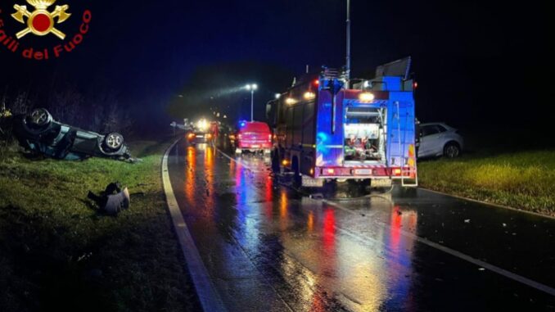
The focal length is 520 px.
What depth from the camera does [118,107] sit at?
40500 mm

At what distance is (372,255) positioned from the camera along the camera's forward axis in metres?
7.22

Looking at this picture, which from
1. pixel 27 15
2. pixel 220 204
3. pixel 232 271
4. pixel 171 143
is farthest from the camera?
pixel 171 143

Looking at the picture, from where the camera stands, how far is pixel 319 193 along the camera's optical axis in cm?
1349

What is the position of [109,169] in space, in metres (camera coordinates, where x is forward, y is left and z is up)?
(17.17, 5.57, -0.46)

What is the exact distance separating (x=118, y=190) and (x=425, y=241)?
6.43 m

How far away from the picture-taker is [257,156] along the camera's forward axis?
28.7 meters

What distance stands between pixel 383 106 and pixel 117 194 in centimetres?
678

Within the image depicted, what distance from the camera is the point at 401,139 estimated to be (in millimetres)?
13031

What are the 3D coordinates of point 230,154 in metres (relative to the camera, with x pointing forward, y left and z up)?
(30.22, 2.74, 0.10)

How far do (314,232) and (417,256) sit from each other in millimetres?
1999

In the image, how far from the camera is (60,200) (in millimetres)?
10328

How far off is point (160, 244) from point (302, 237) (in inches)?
87.7

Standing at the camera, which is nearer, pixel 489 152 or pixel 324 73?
pixel 324 73

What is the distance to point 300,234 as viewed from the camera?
8.53 m

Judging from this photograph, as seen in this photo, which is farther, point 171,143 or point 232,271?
point 171,143

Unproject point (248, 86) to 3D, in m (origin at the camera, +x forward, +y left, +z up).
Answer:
(51.03, 2.86, 6.84)

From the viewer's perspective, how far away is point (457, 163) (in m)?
17.7

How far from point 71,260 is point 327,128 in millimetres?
7304

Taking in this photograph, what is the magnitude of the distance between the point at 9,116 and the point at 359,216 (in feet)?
45.1

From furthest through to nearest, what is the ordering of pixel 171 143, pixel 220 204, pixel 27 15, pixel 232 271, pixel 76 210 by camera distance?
pixel 171 143
pixel 27 15
pixel 220 204
pixel 76 210
pixel 232 271

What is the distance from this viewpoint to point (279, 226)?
30.2 ft
